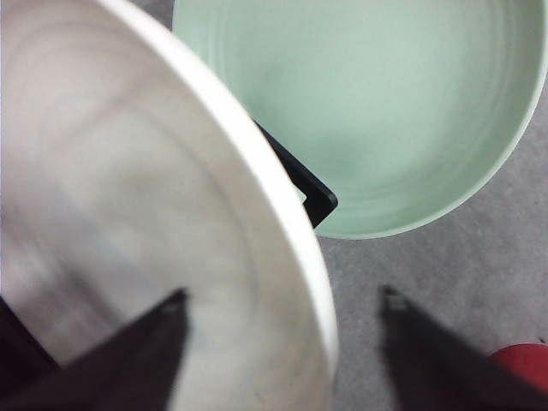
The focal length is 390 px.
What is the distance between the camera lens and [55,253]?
20.9 cm

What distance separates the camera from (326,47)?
9.12 inches

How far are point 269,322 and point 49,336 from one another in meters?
0.147

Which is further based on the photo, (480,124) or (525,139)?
(525,139)

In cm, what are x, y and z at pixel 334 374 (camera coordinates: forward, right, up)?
(10.6, 1.3, -4.6)

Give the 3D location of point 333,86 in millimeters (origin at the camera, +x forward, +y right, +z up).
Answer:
(236, 29, 72)

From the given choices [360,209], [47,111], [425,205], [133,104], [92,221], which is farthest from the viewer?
[360,209]

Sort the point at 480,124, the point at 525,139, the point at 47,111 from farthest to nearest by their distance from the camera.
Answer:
the point at 525,139
the point at 480,124
the point at 47,111

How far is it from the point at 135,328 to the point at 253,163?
51 millimetres

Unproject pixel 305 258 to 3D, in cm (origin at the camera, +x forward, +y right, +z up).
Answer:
(9.0, 0.5, -1.2)

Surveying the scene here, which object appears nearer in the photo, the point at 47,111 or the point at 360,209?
the point at 47,111

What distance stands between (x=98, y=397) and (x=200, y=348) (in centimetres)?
8.7

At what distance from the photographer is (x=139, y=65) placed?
0.115 m

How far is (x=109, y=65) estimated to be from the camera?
0.123 meters

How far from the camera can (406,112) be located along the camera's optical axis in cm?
22.2

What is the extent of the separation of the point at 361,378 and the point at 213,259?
0.166 metres

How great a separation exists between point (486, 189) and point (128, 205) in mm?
290

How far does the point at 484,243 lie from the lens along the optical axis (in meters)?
0.311

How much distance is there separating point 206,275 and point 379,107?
0.145 meters

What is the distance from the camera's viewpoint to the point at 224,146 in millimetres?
114

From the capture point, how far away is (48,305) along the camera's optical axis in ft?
0.701

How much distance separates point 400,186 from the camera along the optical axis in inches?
9.17

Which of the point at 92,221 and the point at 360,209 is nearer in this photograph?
the point at 92,221
